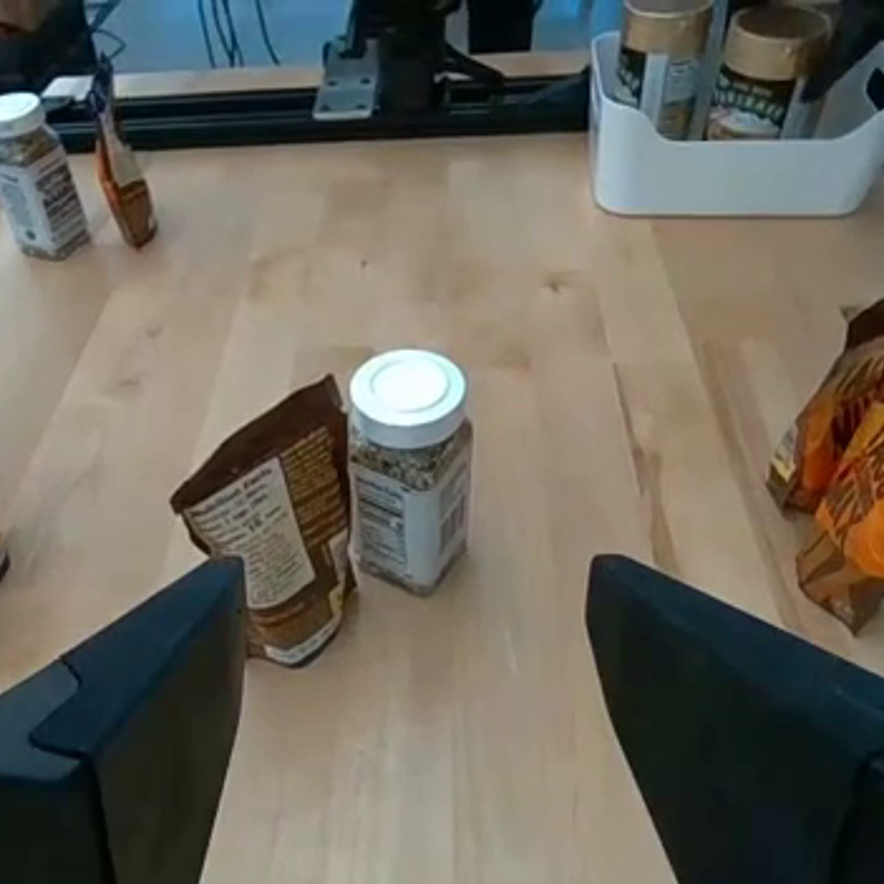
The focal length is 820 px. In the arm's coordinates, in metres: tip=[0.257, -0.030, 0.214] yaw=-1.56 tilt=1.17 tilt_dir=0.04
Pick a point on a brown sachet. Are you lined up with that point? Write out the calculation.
Brown sachet: at (260, 504)
Going straight down, the gripper lands: below the picture
Offset right in the picture ≈ -0.047 m
Offset up in the picture ≈ 0.141 m
Picture right, in the arm's axes = (cos(yaw), sin(yaw)) = (cos(-1.56), sin(-1.56)) = (0.011, -1.000)
Picture up, in the arm's axes = (-sin(yaw), cos(yaw)) = (1.000, 0.011)
Move = offset right × picture right + offset up × picture up = -0.047 × (0.011, -1.000) + 0.141 × (1.000, 0.011) = (0.140, 0.049) m
Goal = tip + move = (0.257, -0.030) + (0.140, 0.049) = (0.397, 0.019) m
Length of the move = √(0.140² + 0.049²) = 0.148 m
Lined up (within 0.02 m)? 0.148 ≥ 0.02, so no
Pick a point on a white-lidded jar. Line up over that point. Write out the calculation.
White-lidded jar: at (411, 439)
Going straight down, the gripper lands: below the picture
Offset right in the picture ≈ 0.010 m
Offset up in the picture ≈ 0.162 m
Picture right, in the arm's axes = (cos(yaw), sin(yaw)) = (cos(-1.56), sin(-1.56)) = (0.011, -1.000)
Picture up, in the arm's axes = (-sin(yaw), cos(yaw)) = (1.000, 0.011)
Move = offset right × picture right + offset up × picture up = 0.010 × (0.011, -1.000) + 0.162 × (1.000, 0.011) = (0.162, -0.008) m
Goal = tip + move = (0.257, -0.030) + (0.162, -0.008) = (0.419, -0.038) m
Length of the move = √(0.162² + (-0.008)²) = 0.162 m
Already lined up (within 0.02 m)? 0.162 ≥ 0.02, so no
